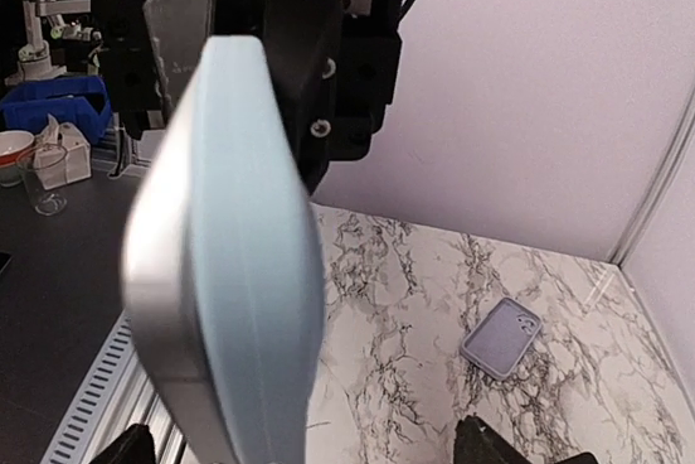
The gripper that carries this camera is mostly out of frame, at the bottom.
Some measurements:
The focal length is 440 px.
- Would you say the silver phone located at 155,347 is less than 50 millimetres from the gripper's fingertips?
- no
